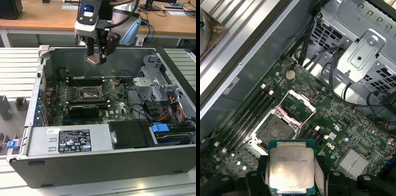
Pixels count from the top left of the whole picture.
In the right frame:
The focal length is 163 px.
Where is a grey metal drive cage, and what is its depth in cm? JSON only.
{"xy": [373, 45], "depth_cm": 25.9}
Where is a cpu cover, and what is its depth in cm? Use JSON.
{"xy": [296, 107], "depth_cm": 33.6}
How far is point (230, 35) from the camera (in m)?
0.376
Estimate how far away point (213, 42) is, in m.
0.364
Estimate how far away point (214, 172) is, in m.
0.329
